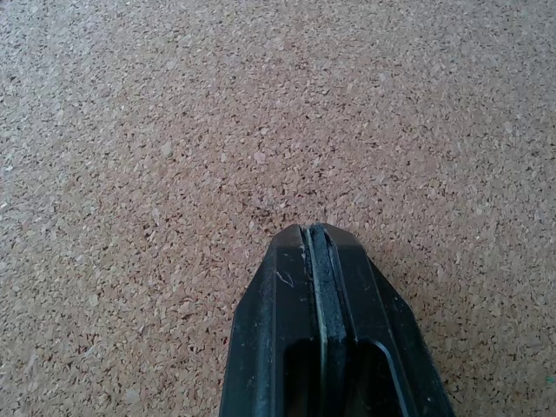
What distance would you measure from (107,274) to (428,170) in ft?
0.36

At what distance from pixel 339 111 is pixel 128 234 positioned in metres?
0.08

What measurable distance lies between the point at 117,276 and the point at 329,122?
3.43 inches

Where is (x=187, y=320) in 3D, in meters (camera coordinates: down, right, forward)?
(0.032, -0.026, 0.099)

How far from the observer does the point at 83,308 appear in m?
0.10

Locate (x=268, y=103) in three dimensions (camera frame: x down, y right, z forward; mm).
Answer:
(-39, -3, 126)

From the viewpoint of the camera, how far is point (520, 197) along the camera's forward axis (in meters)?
0.11

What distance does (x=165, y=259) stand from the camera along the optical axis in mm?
106

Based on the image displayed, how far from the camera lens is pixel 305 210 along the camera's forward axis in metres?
0.11

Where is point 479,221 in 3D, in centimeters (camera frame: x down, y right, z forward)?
(0.3, 6.4, 10.8)

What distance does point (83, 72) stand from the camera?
13.4cm

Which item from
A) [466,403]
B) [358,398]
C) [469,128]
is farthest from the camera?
[469,128]

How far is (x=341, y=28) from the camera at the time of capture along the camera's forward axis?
13.9cm

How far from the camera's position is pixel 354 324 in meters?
0.06

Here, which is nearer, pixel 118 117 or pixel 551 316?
pixel 551 316

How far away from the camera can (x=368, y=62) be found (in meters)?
0.13

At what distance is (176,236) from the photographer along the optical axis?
10.8 centimetres

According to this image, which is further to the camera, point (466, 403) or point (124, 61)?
point (124, 61)

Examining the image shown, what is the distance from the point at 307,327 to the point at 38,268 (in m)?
0.09

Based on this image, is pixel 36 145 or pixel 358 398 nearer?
pixel 358 398

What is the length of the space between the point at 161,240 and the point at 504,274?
0.346ft

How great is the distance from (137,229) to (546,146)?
0.14 m

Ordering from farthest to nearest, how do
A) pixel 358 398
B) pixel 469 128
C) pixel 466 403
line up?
pixel 469 128 → pixel 466 403 → pixel 358 398
